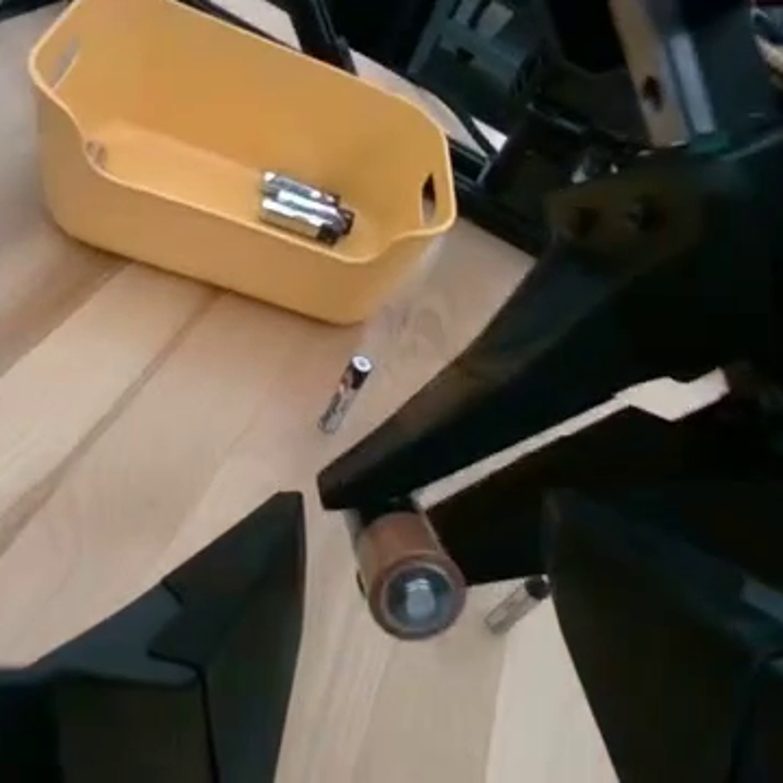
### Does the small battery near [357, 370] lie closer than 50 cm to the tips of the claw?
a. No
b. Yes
b. Yes

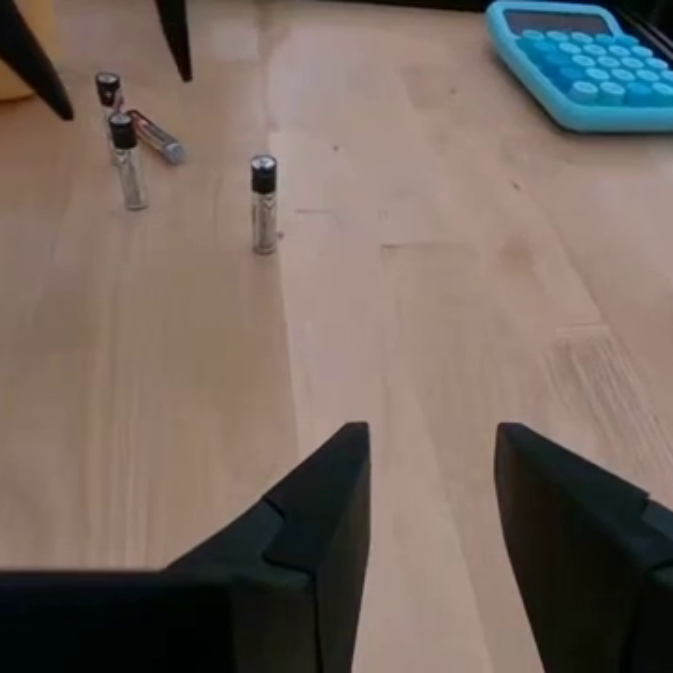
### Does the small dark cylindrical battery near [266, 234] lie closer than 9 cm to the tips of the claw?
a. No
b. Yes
a. No

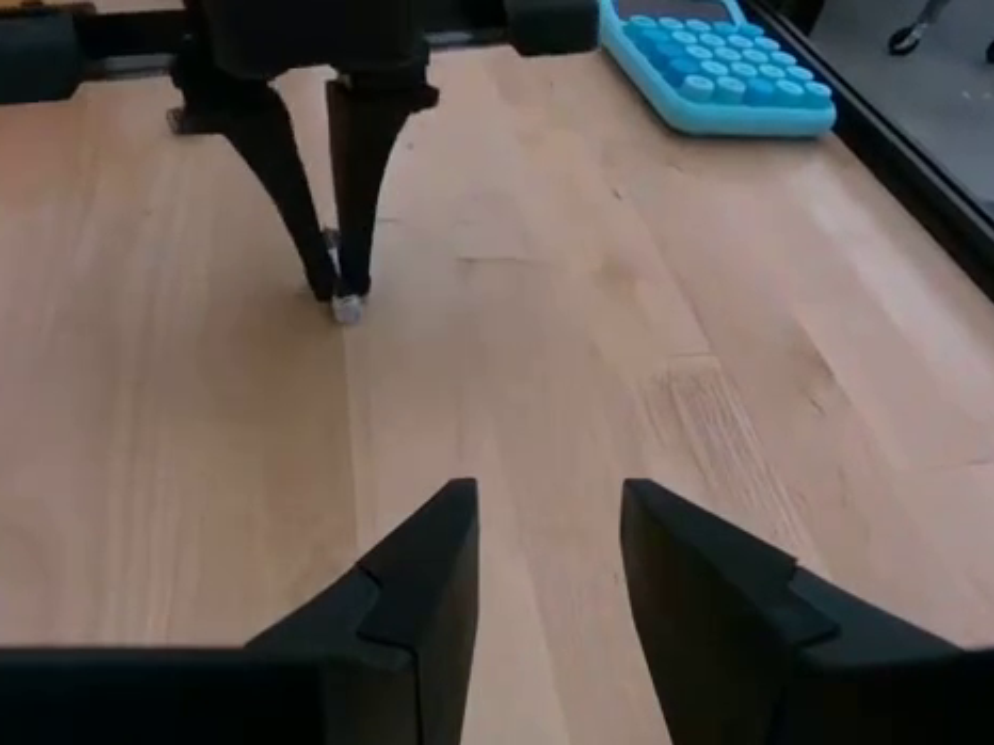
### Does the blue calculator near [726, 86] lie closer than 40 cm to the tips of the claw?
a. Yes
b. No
a. Yes

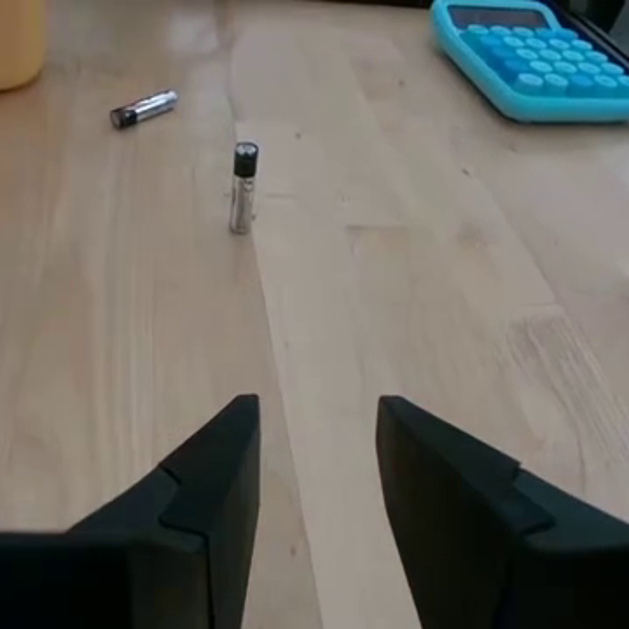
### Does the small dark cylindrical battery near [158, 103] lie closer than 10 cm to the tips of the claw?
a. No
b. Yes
a. No

